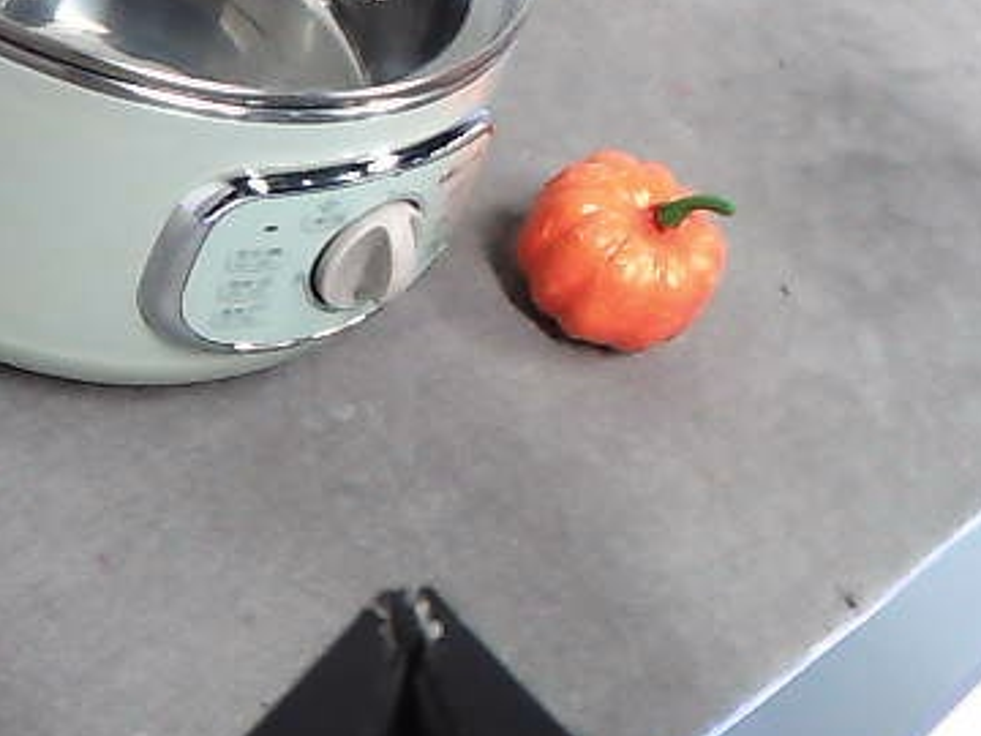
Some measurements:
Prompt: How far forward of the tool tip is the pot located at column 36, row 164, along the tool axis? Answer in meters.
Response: 0.199

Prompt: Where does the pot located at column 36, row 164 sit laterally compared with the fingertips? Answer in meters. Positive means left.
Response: +0.094

